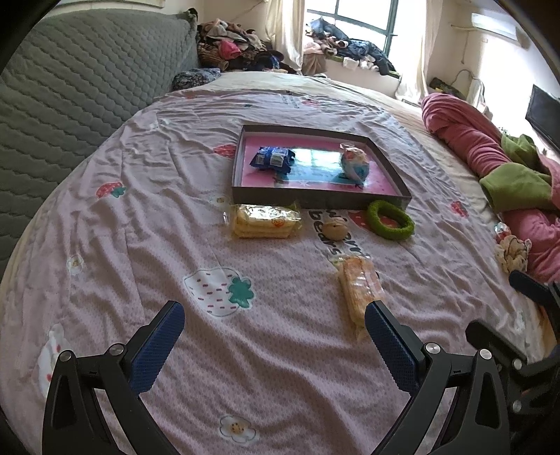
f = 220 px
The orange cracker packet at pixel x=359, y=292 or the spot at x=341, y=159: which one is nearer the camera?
orange cracker packet at pixel x=359, y=292

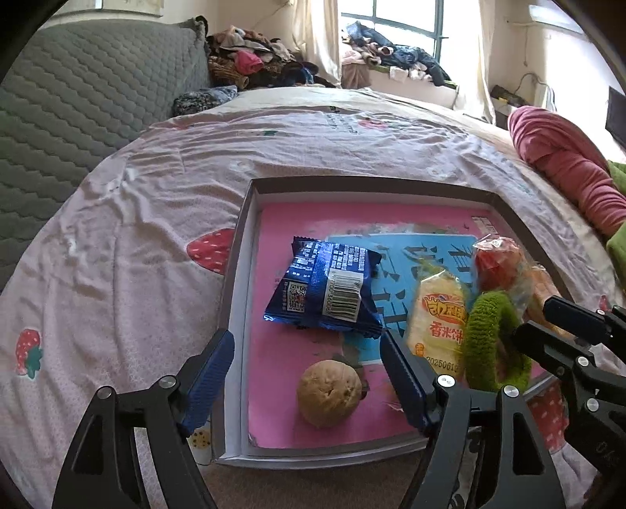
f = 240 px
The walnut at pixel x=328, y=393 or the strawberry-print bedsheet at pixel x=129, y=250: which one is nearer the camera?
walnut

